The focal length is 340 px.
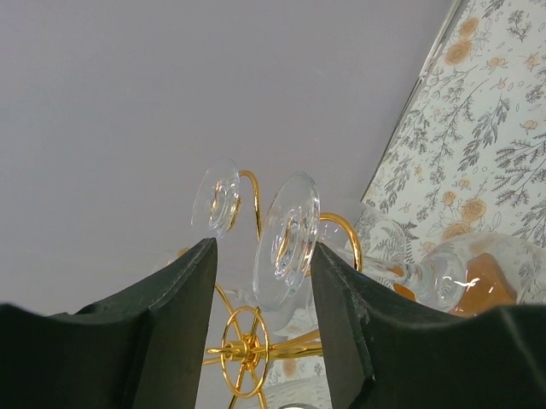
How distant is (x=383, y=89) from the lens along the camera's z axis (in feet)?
1.814

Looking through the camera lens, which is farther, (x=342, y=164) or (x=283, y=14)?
(x=342, y=164)

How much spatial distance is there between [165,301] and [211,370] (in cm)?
62.3

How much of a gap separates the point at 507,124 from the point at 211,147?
0.390 metres

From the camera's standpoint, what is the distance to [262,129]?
48.9cm

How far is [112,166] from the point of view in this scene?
422 mm

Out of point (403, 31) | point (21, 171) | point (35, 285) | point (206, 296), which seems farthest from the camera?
point (403, 31)

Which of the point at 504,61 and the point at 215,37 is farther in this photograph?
the point at 504,61

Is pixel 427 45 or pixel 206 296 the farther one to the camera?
pixel 427 45

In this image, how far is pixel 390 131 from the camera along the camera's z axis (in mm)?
585

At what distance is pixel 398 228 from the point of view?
0.515m

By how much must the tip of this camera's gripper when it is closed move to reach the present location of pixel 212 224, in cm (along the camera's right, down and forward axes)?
(-3.8, -0.5, 10.0)

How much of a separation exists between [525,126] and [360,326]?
0.469 metres

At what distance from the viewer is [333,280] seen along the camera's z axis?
98 millimetres

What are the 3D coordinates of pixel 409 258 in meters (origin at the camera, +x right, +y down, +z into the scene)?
(0.211, 0.075, 0.493)

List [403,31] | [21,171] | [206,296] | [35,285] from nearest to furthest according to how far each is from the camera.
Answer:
[206,296]
[21,171]
[35,285]
[403,31]

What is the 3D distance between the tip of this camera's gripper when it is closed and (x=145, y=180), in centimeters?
34.0

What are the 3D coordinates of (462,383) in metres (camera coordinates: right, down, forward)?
(0.024, 0.022, 0.041)

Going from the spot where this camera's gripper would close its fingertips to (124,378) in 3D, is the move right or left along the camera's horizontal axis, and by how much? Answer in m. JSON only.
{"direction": "left", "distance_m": 0.024}

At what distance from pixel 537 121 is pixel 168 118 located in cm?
45.4

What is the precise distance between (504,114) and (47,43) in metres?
0.554

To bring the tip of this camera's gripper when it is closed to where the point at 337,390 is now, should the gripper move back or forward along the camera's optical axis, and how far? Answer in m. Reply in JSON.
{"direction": "back", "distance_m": 0.055}

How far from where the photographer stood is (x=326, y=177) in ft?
1.877

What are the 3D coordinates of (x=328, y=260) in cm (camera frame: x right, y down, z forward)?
(2.1, 1.8, 11.4)

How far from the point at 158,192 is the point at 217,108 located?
0.140 metres

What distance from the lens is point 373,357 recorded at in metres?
0.064

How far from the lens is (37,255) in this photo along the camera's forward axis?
42.5 cm
